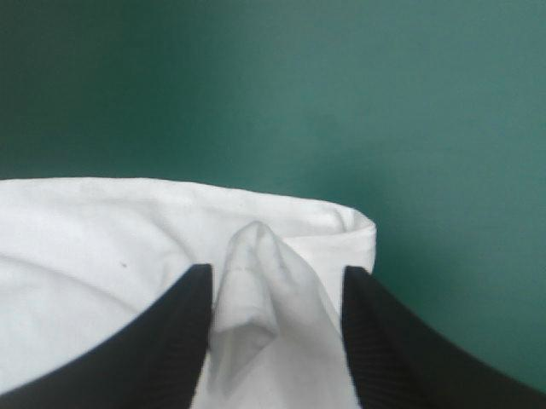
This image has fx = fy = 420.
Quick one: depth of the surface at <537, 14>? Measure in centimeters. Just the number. 17
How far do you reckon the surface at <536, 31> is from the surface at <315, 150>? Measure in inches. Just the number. 4
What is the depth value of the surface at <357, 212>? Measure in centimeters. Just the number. 18
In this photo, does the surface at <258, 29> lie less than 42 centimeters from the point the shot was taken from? yes
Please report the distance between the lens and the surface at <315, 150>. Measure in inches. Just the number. 7
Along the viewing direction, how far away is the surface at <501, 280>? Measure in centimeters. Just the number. 17
